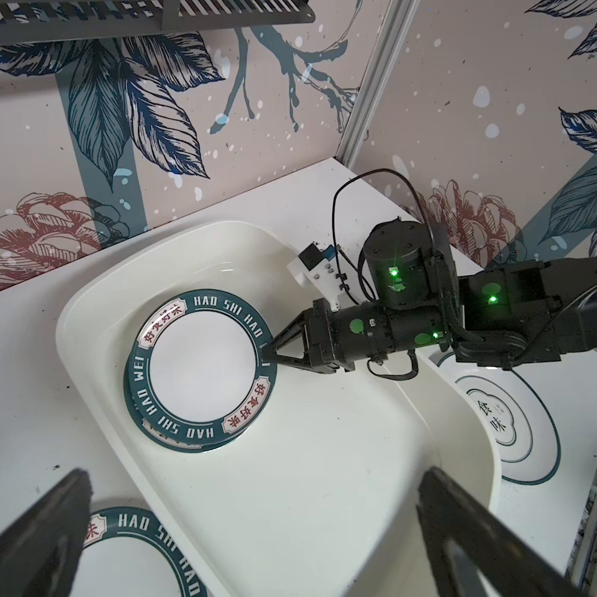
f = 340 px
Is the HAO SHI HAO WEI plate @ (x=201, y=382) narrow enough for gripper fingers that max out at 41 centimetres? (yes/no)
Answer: Yes
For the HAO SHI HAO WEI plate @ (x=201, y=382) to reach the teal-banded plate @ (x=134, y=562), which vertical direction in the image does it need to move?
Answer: Down
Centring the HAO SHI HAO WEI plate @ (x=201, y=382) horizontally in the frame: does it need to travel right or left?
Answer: Right
